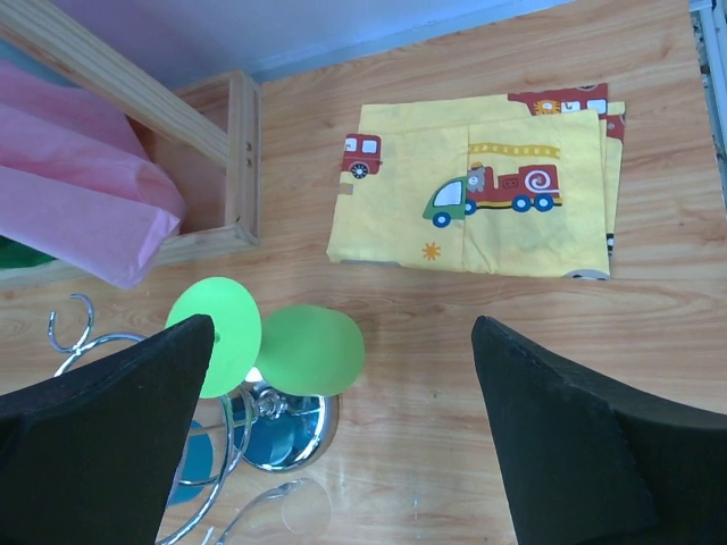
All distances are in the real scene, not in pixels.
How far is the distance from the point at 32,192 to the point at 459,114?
0.416 metres

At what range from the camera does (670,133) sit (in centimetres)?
42.2

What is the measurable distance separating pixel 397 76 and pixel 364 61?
0.056 m

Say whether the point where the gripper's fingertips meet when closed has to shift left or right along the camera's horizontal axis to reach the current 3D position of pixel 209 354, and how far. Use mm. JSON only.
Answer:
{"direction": "left", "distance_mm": 44}

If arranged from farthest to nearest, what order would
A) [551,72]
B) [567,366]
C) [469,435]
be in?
[551,72]
[469,435]
[567,366]

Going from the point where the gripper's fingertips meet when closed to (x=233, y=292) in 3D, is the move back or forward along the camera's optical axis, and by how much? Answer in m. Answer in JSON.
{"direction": "forward", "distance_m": 0.128}

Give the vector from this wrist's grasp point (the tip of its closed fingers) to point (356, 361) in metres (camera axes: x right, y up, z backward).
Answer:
(0.003, -0.063, -0.247)

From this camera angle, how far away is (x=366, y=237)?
0.499 m

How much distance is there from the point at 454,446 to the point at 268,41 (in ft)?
1.833

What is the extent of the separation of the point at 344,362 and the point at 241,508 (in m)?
0.265

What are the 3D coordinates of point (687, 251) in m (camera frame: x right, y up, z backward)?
(0.298, 0.016, -0.397)

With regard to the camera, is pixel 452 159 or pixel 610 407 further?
pixel 452 159

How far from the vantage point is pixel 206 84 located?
60.1 centimetres

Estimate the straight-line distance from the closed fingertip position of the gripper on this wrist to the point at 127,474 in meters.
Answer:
0.074

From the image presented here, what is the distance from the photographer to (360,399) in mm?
482

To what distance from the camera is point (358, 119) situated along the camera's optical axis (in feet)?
1.834

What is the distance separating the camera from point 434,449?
443 millimetres

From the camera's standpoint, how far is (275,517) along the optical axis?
41.2cm

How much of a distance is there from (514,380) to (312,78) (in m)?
0.576

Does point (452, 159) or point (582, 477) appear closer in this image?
point (582, 477)

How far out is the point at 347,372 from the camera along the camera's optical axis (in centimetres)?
38.9

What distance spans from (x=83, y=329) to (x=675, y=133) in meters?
0.794

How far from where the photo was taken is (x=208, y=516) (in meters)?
0.520

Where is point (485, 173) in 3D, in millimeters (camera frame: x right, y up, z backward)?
(134, 103, -471)

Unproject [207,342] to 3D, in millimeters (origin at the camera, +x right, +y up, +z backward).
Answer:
(-51, -24, -146)

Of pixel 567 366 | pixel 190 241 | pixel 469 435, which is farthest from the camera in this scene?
pixel 190 241

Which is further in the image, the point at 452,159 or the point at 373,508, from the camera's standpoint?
the point at 452,159
